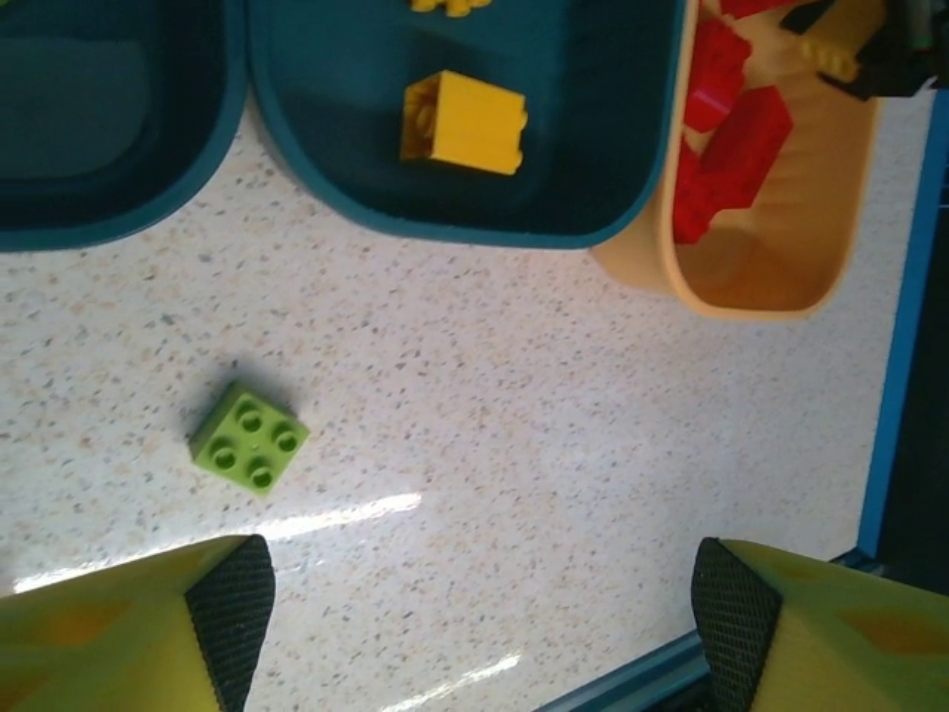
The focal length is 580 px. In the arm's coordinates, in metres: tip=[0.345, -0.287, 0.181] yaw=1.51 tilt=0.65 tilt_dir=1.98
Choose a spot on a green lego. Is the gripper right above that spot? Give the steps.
Green lego: pixel (248, 441)
Where the gripper would land: (250, 373)
Error right in the image ≈ -0.007 m
Error up in the image ≈ -0.021 m
Image right, in the arm's axes = (cos(yaw), sin(yaw)) = (cos(1.51), sin(1.51)) = (0.061, 0.998)
Image up, in the arm's axes = (-sin(yaw), cos(yaw)) = (-0.998, 0.061)
Move = error right · image right + error up · image up = -0.007 · (0.061, 0.998) + (-0.021) · (-0.998, 0.061) = (0.021, -0.008) m
Target = tip + move = (0.345, -0.287) + (0.021, -0.008) = (0.366, -0.295) m
Distance to move = √(0.021² + (-0.008)²) = 0.022 m
Lined up (within 0.02 m)? 0.022 ≥ 0.02, so no
